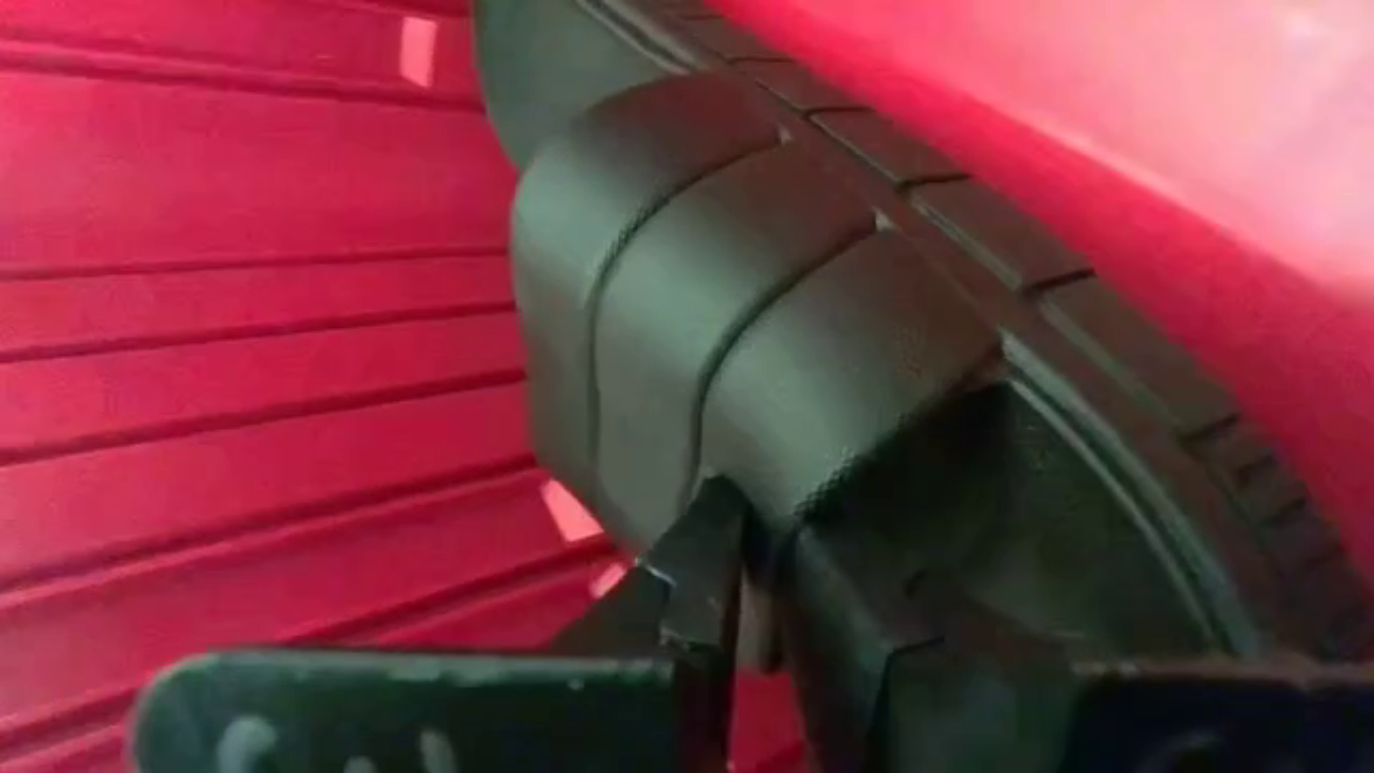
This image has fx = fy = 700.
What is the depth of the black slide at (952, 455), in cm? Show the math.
Physical size ≈ 12.8 cm
Edge pixels: (523, 184), (1267, 654)
Apparent size = sqrt((1267 - 523)^2 + (654 - 184)^2) = 880 px
Depth = focal length * physical size / apparent size = 700 * 12.8 / 880 = 10.2 cm
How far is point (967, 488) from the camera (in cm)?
10.9
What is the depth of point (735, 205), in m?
0.111
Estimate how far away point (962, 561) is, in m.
0.113
